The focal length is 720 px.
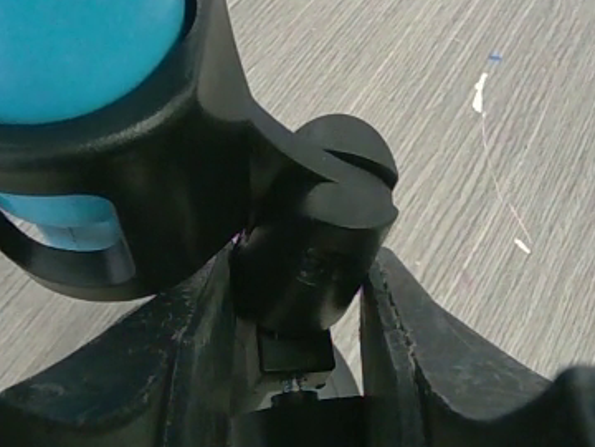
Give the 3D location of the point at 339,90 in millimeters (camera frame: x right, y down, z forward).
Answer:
(21, -68, 358)

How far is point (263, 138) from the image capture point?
103 mm

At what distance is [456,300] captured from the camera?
31.6 centimetres

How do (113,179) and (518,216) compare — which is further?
(518,216)

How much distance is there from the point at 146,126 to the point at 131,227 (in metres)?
0.02

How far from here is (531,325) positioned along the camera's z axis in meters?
0.32

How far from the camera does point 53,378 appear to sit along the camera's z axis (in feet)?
0.27

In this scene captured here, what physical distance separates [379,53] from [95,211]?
12.03 inches

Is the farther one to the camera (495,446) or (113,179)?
(113,179)

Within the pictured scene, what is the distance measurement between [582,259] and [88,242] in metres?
0.29

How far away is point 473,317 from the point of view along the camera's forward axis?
313 mm

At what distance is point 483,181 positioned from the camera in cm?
34.8

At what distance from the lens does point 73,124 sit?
0.08 meters

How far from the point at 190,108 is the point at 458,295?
254mm

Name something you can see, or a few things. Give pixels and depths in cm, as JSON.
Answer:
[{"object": "black C-shaped plastic clip", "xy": [86, 171], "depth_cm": 7.9}, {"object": "round slotted swivel knob", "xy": [334, 212], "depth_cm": 10.6}]

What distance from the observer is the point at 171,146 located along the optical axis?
0.08 metres

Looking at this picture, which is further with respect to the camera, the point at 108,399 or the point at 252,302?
the point at 252,302

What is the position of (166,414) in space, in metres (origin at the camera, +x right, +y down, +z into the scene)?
(-0.013, 0.019, 0.072)
